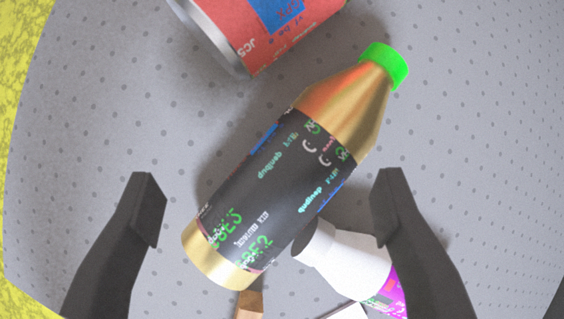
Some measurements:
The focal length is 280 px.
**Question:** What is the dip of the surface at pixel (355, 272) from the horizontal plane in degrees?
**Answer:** 19

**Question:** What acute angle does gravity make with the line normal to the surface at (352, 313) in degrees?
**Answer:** 0

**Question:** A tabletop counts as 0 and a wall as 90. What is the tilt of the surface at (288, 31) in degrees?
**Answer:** 65

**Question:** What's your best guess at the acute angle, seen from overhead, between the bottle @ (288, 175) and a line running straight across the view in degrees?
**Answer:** 49

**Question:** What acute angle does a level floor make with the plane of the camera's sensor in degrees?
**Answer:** 7

